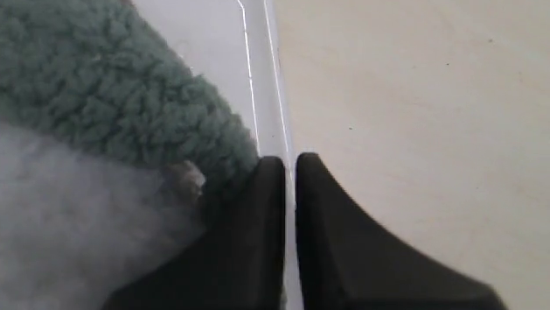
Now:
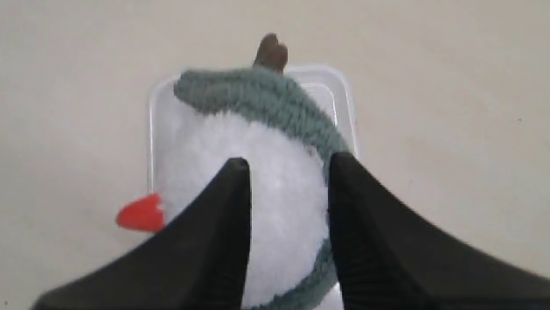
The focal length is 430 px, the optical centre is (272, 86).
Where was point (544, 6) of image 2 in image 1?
out of view
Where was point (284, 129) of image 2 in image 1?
[107, 148]
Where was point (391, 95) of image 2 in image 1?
[328, 5]
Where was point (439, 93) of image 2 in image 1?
[393, 2]
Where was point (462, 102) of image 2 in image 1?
[421, 14]
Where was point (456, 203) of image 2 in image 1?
[408, 155]
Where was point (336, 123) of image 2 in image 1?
[247, 52]
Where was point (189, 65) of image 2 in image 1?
out of view
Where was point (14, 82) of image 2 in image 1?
out of view
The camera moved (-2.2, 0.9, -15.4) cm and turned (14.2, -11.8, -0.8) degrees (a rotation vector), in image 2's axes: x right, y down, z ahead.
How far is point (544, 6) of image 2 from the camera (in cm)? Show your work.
In image 1: out of view, so can't triangulate
Depth ≈ 49.0 cm
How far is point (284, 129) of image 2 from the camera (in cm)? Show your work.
In image 1: (107, 148)
Lens distortion: small
With the camera's turn undone = (107, 148) rotated by (-14.2, 11.8, 0.8) degrees = (194, 255)
Parallax in y = 255 − 129 = 126 px
Pixels from centre = 255 − 86 = 169 px
Depth = (focal length × move down − pixels from centre × move ahead) ÷ parallax = (430 × 0.9 − 169 × (-15.4)) ÷ 126 = (387 − (-2602.6)) ÷ 126 = 2989.6 ÷ 126 = 23.7 cm
